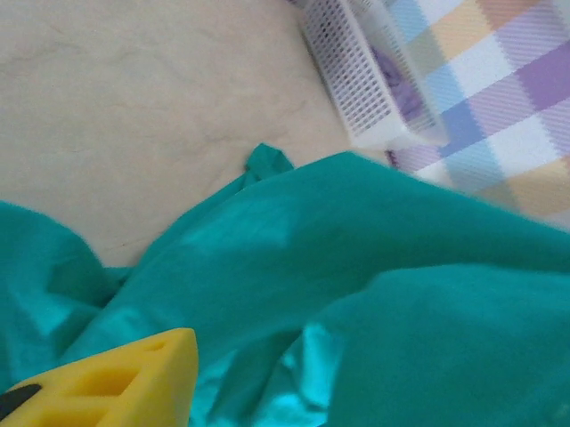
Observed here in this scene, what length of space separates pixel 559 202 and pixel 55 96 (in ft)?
2.445

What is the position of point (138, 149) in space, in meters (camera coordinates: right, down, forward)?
(-0.123, -0.056, 0.303)

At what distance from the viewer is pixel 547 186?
0.613m

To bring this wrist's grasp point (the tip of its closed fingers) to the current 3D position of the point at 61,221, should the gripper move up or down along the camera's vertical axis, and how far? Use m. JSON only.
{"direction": "up", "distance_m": 0.031}

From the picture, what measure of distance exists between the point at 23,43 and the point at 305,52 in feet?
1.522

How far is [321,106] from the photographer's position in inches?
23.22

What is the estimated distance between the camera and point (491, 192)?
66.9 cm

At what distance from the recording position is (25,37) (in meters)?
0.269

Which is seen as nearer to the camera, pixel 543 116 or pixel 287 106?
pixel 287 106

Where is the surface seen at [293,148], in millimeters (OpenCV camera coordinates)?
(18, -91, 478)

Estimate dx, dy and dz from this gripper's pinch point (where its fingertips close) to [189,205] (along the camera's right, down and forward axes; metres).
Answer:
(-0.083, -0.044, 0.226)

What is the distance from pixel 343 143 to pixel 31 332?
50.8 centimetres

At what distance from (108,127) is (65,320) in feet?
0.561

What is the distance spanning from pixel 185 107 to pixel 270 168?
0.362ft

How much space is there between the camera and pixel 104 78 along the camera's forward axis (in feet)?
1.004

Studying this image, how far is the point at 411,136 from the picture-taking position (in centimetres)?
53.3

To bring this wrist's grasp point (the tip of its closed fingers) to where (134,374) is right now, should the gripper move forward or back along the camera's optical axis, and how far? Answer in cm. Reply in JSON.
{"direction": "back", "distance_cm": 2.3}

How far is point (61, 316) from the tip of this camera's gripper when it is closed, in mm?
145

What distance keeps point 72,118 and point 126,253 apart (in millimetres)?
114

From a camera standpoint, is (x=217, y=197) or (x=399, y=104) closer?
(x=217, y=197)

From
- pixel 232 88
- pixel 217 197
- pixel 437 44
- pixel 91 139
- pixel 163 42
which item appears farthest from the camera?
pixel 437 44

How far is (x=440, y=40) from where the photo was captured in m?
0.711

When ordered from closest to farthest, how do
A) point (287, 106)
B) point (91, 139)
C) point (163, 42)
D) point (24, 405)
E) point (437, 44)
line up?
1. point (24, 405)
2. point (91, 139)
3. point (163, 42)
4. point (287, 106)
5. point (437, 44)

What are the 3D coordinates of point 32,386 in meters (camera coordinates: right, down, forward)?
(-0.045, 0.031, 0.063)

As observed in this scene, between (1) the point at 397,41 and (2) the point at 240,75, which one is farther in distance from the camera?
(1) the point at 397,41

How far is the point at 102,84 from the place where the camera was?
30.3 cm

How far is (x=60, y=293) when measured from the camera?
0.183 m
